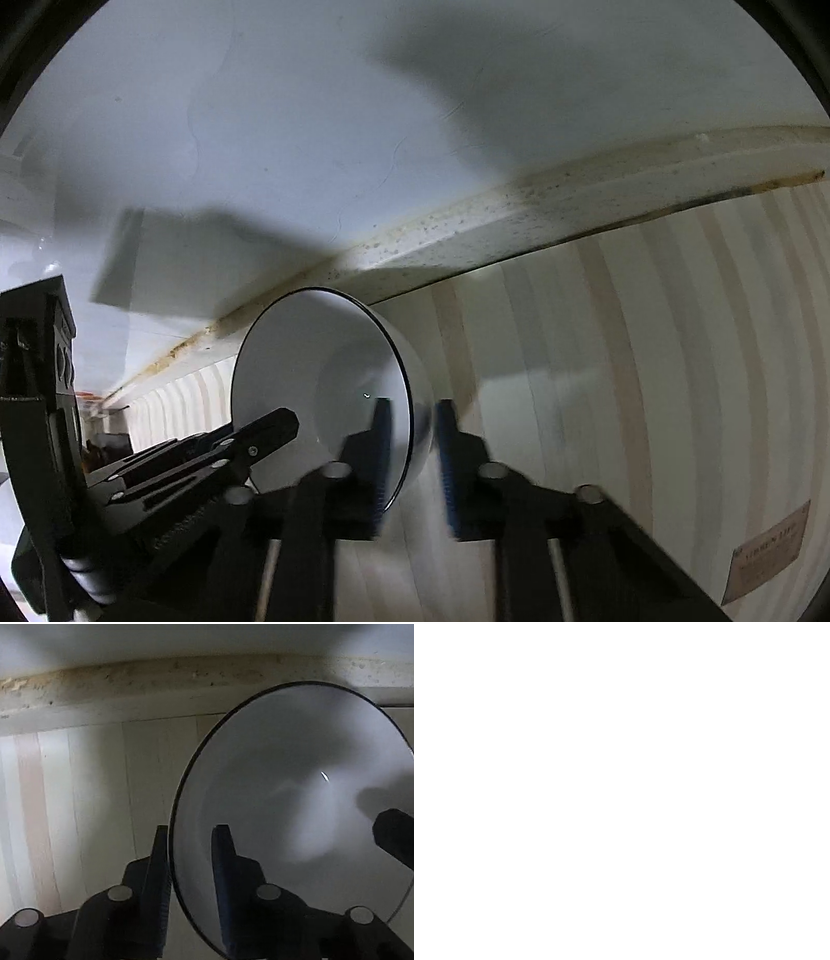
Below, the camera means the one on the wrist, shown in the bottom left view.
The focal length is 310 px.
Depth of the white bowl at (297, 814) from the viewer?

15.6 cm

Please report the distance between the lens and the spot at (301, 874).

15.2 cm

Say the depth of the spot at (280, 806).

15.6 cm

